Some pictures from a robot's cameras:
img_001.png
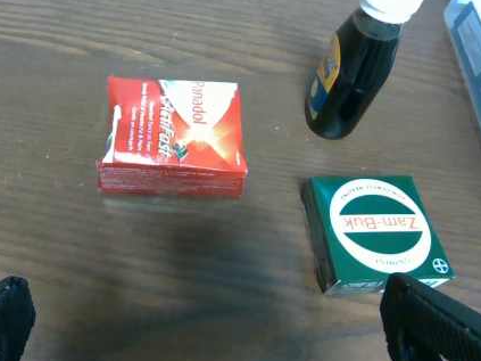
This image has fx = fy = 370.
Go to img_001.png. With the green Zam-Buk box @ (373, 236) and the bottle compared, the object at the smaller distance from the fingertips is the green Zam-Buk box.
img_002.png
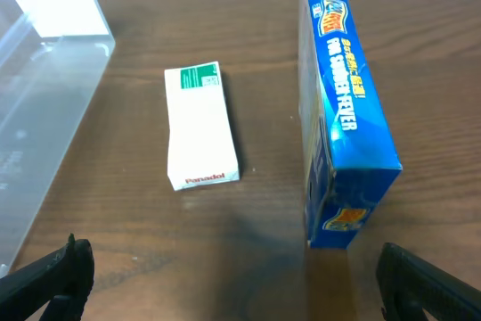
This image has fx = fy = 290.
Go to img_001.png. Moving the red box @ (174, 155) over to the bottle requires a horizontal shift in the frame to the right.
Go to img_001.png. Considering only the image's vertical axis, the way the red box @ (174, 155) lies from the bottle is down.
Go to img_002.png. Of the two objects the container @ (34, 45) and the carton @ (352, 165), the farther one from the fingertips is the container.
